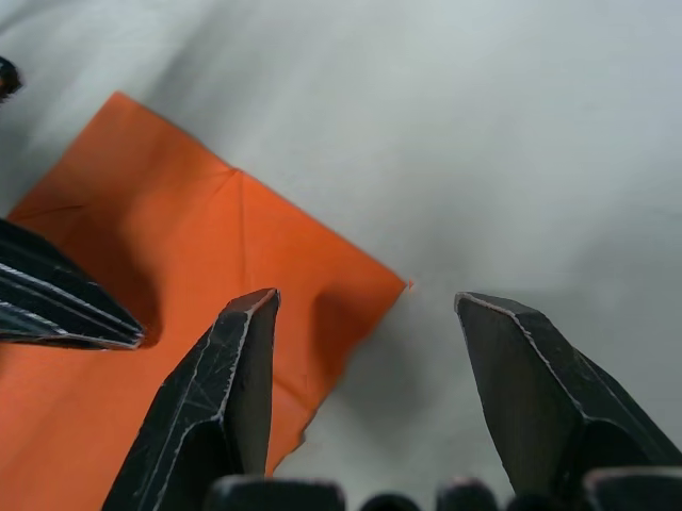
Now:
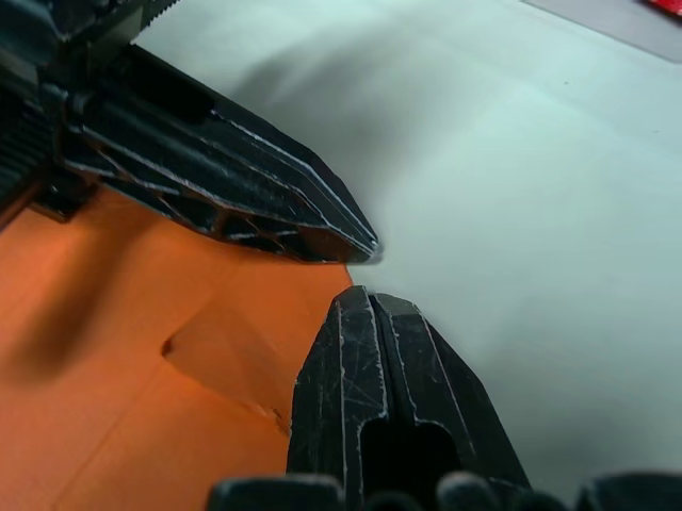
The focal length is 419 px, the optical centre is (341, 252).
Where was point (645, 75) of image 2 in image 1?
out of view
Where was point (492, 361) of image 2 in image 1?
[489, 205]
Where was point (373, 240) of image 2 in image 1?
moved
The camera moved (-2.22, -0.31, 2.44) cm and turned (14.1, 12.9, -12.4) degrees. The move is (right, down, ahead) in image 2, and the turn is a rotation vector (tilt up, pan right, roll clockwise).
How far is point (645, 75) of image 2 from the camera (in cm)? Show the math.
Same point in image 1: out of view, so can't triangulate
Estimated depth ≈ 15.9 cm
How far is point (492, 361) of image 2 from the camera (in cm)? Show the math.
Same point in image 1: (489, 205)
Lens distortion: small
Corrected for the turn = (489, 205) rotated by (-14.1, -12.9, 12.4) degrees = (386, 330)
Disparity in x = 386 - 492 = -106 px
Pixels from centre = 386 - 341 = 45 px
Depth = (focal length × move right - pixels from centre × move ahead) / disparity = (419 × (-2.22) - 45 × 2.44) / (-106) = (-930.18 - 109.8) / (-106) = -1039.98 / (-106) = 9.8 cm
